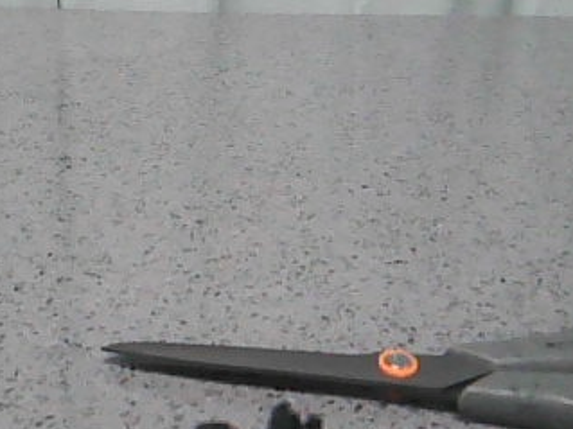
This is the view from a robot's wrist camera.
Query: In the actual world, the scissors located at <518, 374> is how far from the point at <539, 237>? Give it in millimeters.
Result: 103 millimeters
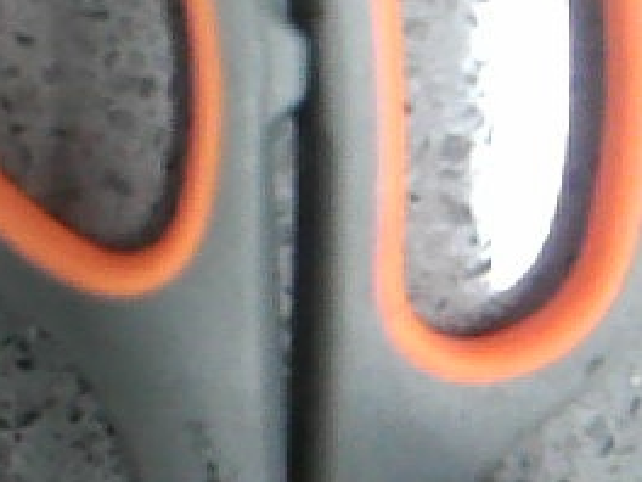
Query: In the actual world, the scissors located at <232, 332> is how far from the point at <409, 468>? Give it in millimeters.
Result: 21 millimeters
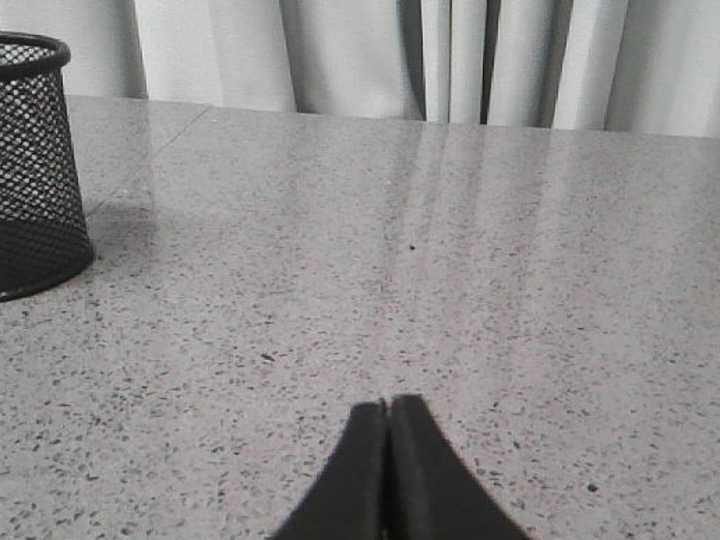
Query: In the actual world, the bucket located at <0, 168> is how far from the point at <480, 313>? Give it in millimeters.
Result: 207 millimeters
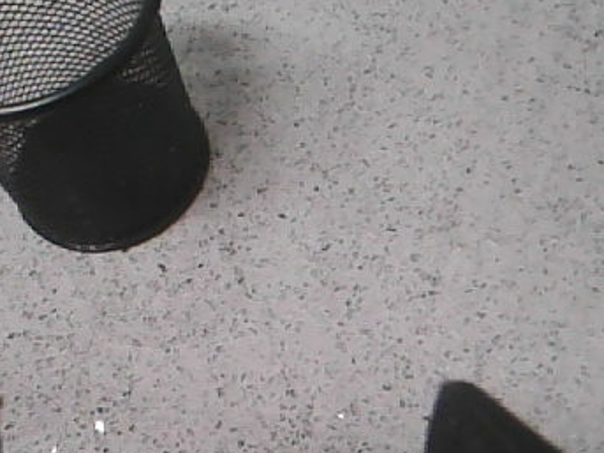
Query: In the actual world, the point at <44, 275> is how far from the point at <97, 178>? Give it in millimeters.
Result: 61 millimeters
